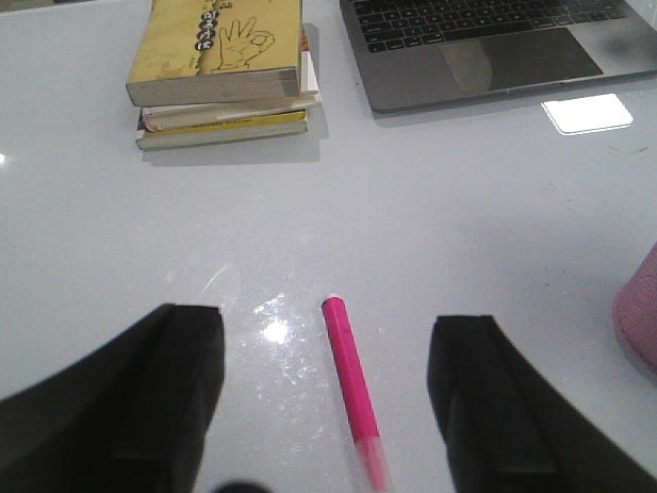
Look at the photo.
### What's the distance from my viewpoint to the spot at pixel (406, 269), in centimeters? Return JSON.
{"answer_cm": 37.8}

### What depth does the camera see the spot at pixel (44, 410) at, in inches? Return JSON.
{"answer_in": 2.9}

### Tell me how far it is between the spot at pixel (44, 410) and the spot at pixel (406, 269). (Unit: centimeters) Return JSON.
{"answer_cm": 31.9}

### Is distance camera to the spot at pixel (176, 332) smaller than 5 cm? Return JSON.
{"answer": false}

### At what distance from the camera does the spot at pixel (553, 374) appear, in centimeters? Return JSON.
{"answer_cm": 32.4}

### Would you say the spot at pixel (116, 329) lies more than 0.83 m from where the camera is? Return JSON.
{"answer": false}

